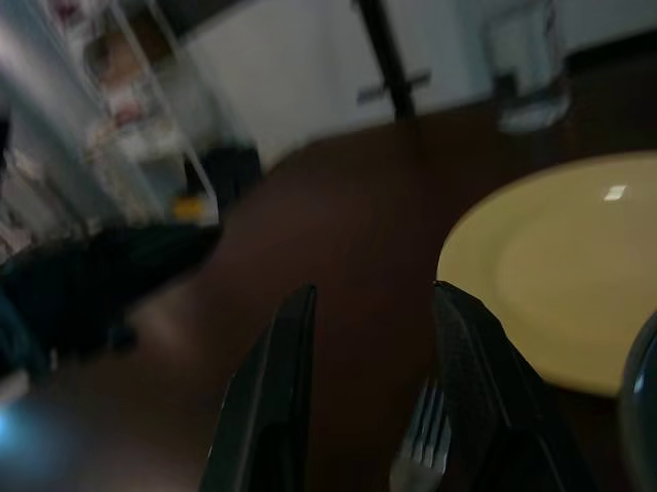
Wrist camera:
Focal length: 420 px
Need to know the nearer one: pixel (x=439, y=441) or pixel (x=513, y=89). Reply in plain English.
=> Closer: pixel (x=439, y=441)
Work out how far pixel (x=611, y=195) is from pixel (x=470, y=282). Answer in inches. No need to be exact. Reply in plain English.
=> Estimated: 5 inches.
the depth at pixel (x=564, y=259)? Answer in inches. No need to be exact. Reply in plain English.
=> Estimated at 10 inches.
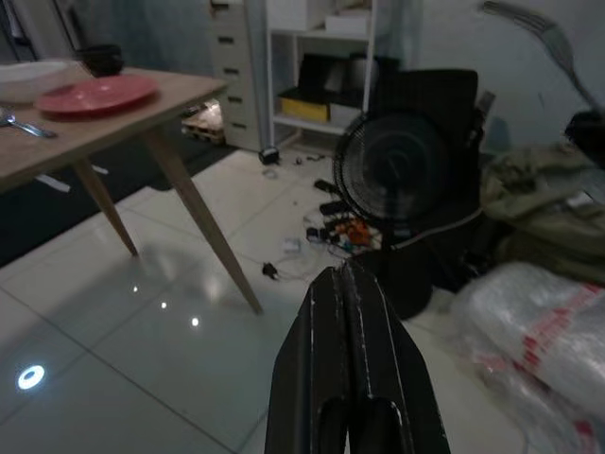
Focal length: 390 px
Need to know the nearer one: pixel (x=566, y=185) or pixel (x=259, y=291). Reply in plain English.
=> Closer: pixel (x=566, y=185)
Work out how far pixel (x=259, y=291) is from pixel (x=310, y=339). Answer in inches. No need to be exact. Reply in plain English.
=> Estimated: 45 inches.
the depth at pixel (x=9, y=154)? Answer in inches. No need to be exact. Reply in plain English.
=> Estimated at 20 inches.
